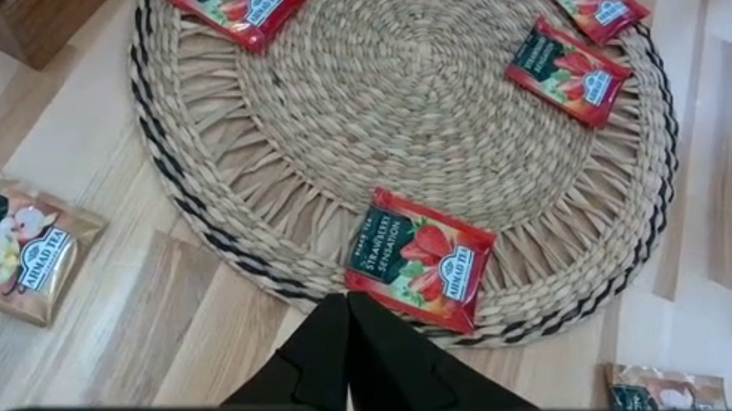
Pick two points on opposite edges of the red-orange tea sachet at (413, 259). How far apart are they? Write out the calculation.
True span ≈ 6.9 cm
Opposite edges: (359, 237), (476, 285)
Span in the image = √((476 − 359)² + (285 − 237)²) = 126 px
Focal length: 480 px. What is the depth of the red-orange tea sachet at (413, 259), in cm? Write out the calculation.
Distance = focal length × true span / span in the image = 480 × 6.9 / 126 = 26.3 cm
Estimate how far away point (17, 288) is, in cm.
24.4
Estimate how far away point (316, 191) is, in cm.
28.4
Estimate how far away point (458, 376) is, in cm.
6.7
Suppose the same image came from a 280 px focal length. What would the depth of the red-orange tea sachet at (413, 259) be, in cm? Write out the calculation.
Distance = focal length × true span / span in the image = 280 × 6.9 / 126 = 15.3 cm
